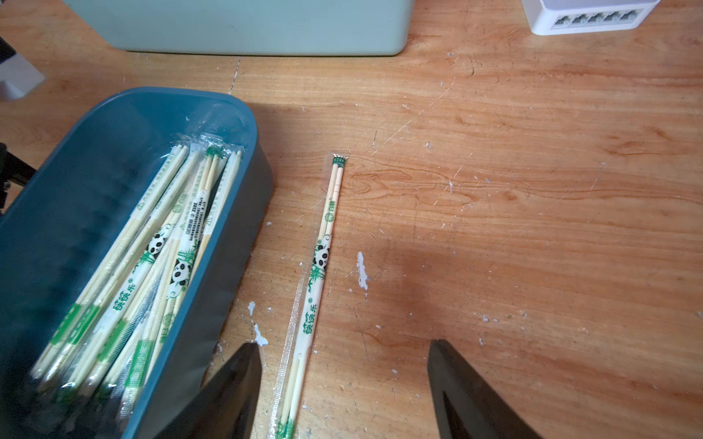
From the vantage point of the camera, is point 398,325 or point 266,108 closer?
point 398,325

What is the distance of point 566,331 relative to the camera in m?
0.165

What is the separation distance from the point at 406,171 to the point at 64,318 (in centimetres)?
30.3

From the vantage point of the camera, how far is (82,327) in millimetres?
191

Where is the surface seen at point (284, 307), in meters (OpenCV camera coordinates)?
(-0.047, 0.068, 0.192)

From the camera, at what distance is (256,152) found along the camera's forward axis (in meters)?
0.175

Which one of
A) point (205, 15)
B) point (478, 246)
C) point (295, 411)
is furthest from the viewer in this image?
point (205, 15)

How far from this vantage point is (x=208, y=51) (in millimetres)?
317

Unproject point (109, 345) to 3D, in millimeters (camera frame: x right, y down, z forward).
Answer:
(-180, 94, 188)

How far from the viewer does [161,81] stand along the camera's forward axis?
1.052 feet

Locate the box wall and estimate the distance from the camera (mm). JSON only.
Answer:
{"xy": [227, 266], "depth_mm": 171}

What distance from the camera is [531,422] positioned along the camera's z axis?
150 millimetres

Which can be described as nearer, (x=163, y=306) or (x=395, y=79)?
(x=163, y=306)

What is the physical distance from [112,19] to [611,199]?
54.3 centimetres

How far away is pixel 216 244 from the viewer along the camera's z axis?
0.148 m

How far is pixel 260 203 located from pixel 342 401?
15.0cm

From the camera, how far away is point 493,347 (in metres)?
0.167

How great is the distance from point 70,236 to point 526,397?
36.1 cm
